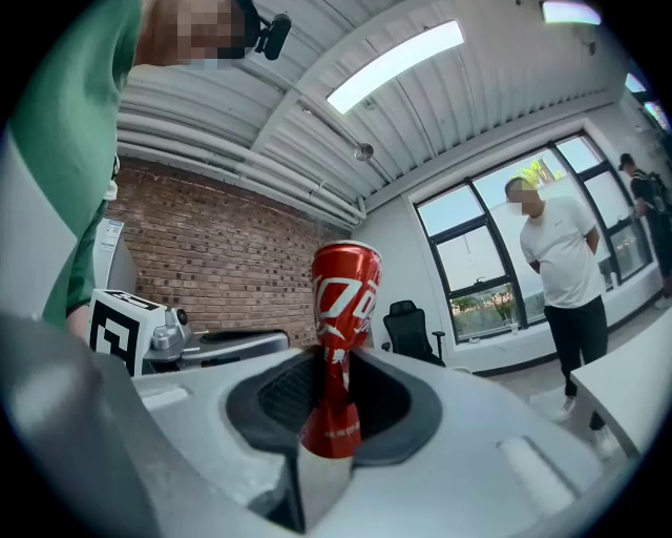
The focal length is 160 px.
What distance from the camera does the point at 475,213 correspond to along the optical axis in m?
1.715

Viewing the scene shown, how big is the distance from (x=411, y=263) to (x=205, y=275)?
2.282 meters

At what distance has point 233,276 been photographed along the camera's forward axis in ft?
3.846

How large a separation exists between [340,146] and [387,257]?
1625 mm

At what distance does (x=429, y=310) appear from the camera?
1.807 m

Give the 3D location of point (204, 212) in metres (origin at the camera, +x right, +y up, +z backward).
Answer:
(-1.171, 0.493, -1.100)

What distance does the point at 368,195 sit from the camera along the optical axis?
249.7 cm

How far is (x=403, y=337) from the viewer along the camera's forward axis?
172.0 cm

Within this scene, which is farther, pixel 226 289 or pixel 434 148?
pixel 434 148

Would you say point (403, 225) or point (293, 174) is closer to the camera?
point (293, 174)

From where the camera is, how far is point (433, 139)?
149.3 centimetres

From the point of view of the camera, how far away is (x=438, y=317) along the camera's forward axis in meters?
1.723

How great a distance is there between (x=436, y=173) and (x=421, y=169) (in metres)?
0.219

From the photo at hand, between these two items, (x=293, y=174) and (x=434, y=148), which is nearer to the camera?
(x=293, y=174)

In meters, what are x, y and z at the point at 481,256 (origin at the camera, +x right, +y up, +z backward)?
(1.872, 0.157, -1.641)

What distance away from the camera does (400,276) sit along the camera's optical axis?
2126 mm

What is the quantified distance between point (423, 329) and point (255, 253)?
79.51 inches

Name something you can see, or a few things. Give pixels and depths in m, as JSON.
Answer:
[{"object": "can", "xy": [345, 306], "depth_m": 0.097}]
